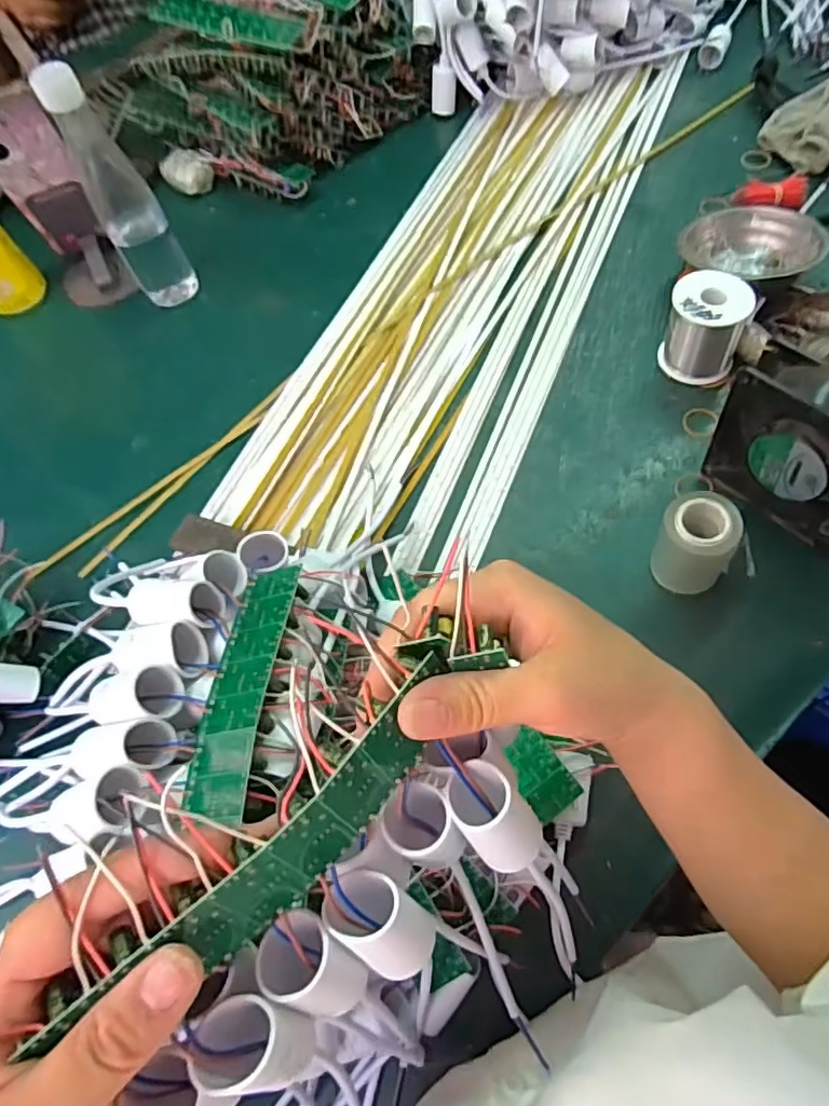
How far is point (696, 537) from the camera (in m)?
0.439
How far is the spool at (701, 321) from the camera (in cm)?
55.6
